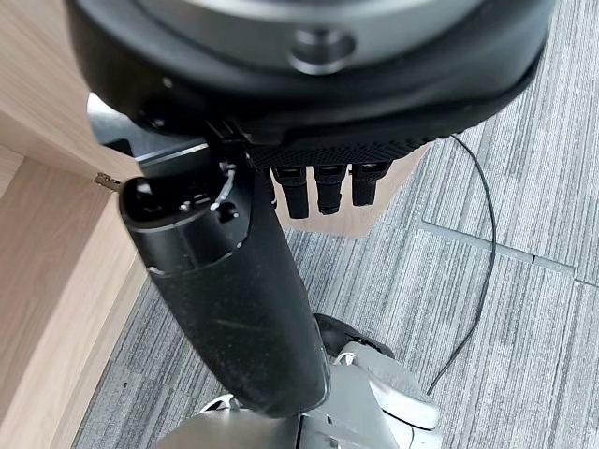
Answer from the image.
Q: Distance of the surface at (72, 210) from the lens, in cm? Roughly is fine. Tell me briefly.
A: Maybe 48 centimetres.
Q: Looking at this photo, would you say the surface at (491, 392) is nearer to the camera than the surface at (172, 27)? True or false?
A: false
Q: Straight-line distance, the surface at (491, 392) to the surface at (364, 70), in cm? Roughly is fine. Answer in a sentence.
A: My estimate is 73 centimetres.
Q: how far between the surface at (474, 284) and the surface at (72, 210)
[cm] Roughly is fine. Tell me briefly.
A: Somewhere around 80 centimetres.
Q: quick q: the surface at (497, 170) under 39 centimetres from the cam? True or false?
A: false
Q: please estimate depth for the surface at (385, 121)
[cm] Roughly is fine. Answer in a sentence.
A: It's 6 centimetres away.
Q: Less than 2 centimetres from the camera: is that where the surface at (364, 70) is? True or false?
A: false
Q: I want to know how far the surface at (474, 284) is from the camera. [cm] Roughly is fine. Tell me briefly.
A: 62 centimetres, roughly.
